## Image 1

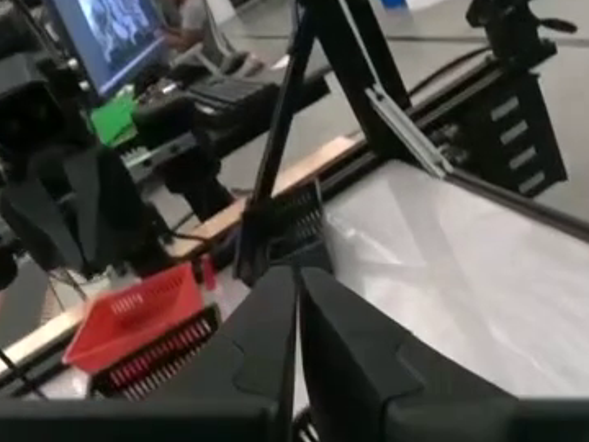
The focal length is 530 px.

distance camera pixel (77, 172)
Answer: 11.6 inches
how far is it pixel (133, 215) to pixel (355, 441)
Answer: 10.6 inches
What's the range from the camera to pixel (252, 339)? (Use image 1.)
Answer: 2.9 inches
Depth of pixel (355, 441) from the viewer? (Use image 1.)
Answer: 2.8 inches
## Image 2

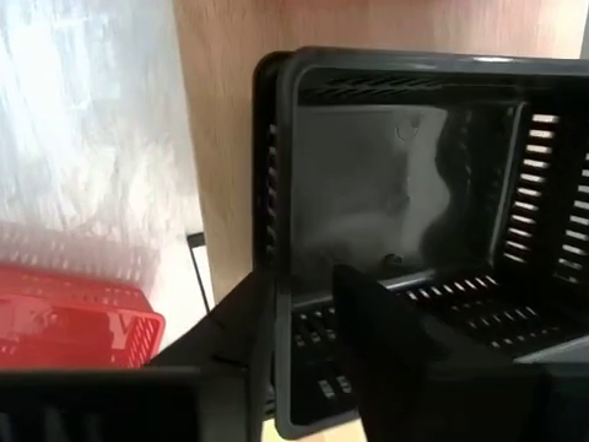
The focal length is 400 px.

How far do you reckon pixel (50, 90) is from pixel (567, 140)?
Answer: 12.0 inches
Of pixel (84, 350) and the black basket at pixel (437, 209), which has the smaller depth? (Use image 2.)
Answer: The black basket at pixel (437, 209)
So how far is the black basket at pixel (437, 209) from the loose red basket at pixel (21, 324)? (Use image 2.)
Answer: 12.1 inches
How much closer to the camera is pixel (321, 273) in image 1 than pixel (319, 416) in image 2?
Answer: 1.5 inches
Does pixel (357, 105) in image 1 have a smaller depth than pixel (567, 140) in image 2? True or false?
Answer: False
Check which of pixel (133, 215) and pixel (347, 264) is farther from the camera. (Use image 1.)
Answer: Pixel (347, 264)
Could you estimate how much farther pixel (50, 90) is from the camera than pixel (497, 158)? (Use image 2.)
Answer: 2.0 inches
